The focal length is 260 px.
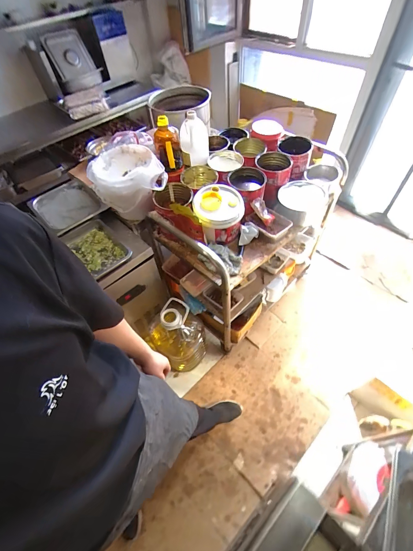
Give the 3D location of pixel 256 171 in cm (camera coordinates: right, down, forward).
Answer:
(22.3, -45.9, 115.9)

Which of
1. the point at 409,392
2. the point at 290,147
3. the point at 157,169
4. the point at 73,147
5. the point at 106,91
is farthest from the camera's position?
the point at 73,147

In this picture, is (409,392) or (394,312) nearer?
(409,392)

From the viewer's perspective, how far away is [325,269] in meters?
1.968

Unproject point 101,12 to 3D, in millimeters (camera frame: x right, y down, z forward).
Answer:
(-596, -1494, 1488)

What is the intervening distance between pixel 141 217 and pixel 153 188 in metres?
0.137

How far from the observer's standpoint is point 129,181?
990 mm

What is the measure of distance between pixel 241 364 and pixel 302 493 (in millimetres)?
1076

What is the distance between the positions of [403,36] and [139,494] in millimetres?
1938

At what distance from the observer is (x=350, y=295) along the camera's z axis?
5.982 ft

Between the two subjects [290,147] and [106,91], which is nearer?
[290,147]

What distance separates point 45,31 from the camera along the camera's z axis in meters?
1.513

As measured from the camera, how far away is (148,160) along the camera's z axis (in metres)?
1.067

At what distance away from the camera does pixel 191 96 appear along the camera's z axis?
1.282 metres

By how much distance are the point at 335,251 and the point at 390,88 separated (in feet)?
3.404

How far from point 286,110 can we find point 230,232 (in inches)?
55.21

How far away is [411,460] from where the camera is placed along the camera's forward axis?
560mm

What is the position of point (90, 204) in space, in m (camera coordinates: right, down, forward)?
(-0.580, -0.357, 1.316)

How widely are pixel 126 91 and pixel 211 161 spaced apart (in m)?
0.939

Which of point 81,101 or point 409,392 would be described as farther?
point 81,101

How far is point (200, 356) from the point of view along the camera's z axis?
1.628 metres

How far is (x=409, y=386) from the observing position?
4.580ft

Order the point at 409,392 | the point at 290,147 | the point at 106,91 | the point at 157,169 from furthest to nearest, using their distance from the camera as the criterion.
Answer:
the point at 106,91 → the point at 409,392 → the point at 290,147 → the point at 157,169
